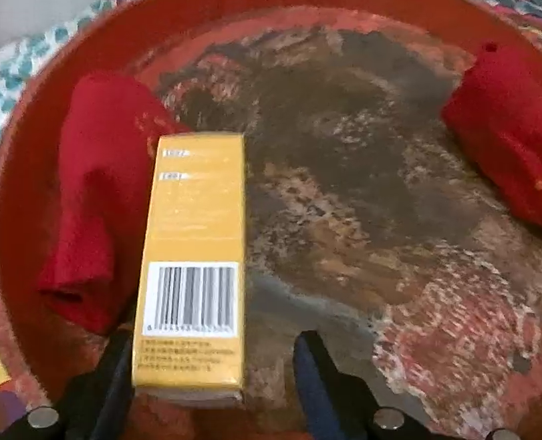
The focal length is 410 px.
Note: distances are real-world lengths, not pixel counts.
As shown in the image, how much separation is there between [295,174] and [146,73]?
4.55 inches

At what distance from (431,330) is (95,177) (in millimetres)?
140

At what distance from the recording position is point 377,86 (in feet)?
0.741

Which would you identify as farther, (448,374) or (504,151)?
(504,151)

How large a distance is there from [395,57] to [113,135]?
0.187 meters

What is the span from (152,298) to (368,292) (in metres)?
0.092

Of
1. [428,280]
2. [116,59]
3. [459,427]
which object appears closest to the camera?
[459,427]

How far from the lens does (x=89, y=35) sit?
0.645 ft

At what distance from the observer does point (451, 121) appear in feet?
0.627

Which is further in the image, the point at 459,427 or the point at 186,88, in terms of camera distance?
the point at 186,88

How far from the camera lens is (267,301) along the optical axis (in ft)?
0.527

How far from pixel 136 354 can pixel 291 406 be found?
6.8 centimetres

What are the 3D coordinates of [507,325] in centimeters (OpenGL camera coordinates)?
(10.6, -4.5, -15.5)

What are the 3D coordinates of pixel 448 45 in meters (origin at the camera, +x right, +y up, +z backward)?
(0.128, 0.121, -0.251)

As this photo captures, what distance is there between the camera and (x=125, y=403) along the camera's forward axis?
90 mm

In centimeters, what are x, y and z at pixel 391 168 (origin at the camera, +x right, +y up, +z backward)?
(6.0, 2.5, -19.6)

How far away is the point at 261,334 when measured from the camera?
15.3cm

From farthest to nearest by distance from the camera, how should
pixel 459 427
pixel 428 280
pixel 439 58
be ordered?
1. pixel 439 58
2. pixel 428 280
3. pixel 459 427

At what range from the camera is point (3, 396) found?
0.133m

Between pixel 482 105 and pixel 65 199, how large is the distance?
0.590 ft

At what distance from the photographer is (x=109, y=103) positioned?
5.83 inches

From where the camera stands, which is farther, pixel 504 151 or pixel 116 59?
pixel 116 59

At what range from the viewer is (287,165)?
7.69 inches
